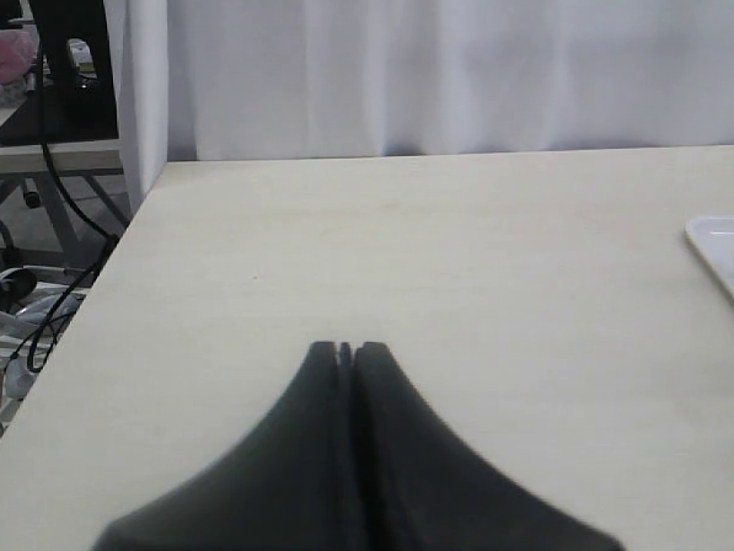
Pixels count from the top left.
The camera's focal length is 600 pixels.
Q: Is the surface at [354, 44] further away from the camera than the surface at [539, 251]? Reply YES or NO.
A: YES
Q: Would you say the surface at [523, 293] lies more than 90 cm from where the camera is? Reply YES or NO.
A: NO
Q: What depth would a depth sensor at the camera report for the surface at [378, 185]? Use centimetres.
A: Somewhere near 62.2 cm.
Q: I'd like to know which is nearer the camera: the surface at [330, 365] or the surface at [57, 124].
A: The nearer one is the surface at [330, 365].
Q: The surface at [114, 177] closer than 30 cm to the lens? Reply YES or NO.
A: NO
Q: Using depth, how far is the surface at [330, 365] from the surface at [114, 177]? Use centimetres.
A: Somewhere around 73.6 cm.
